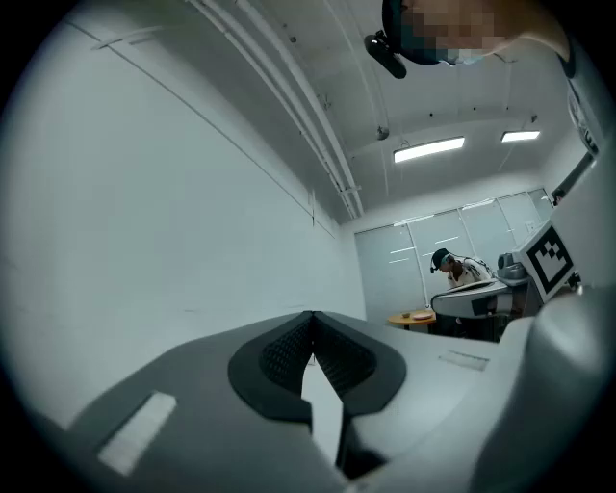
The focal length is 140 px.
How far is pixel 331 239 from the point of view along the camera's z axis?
2.29 m

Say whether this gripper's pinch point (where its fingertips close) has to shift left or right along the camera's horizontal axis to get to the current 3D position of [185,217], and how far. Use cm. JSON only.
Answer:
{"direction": "left", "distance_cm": 55.6}

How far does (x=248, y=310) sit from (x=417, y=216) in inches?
115.89

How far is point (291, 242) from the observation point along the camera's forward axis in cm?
126.2

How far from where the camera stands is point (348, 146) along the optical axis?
2.18 m

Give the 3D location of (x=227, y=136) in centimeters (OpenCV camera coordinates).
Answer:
(-54.7, -73.4, 76.6)

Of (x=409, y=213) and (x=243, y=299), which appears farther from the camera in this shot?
(x=409, y=213)

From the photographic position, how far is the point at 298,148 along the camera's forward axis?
1.91 metres

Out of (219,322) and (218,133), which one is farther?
(218,133)

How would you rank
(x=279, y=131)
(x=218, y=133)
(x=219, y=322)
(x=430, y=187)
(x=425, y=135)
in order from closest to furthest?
(x=219, y=322) < (x=218, y=133) < (x=279, y=131) < (x=425, y=135) < (x=430, y=187)

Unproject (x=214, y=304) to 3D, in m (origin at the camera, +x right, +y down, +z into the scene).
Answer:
(-0.436, 0.275, 0.573)

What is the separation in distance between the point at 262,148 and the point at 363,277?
2.44m

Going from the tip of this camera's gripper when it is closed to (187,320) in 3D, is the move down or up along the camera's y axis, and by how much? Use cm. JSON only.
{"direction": "down", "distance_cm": 25.0}

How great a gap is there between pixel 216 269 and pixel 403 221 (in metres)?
2.88

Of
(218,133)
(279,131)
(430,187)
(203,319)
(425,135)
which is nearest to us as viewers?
(203,319)

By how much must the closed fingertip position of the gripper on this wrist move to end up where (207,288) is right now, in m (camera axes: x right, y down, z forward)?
(-0.466, 0.142, 0.455)

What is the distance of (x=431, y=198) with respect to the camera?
221.7 cm

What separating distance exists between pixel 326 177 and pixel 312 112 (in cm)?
180.5

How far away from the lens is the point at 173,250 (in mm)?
463

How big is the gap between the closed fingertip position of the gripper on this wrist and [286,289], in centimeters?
102.0

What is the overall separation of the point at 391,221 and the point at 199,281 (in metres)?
2.88

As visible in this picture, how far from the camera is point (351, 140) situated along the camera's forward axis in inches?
83.43

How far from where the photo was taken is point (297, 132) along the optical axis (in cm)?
201.7

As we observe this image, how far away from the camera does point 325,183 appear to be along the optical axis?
9.079 feet

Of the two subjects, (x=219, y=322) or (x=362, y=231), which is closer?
(x=219, y=322)

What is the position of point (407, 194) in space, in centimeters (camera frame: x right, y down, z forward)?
(194.7, -101.2, 246.4)

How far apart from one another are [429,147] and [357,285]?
2393 mm
